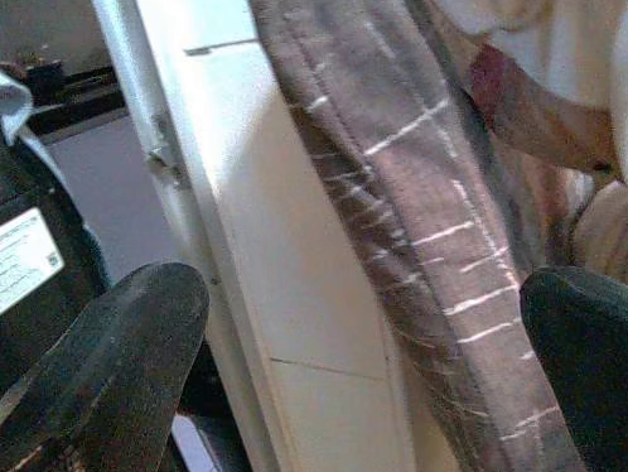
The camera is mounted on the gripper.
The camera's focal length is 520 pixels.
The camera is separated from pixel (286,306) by 0.43 metres.
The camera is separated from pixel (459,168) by 0.19 metres.
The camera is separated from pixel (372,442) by 0.46 metres.
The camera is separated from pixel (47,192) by 0.36 metres.
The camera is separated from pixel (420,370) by 0.23 metres.
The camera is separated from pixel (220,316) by 0.46 metres.
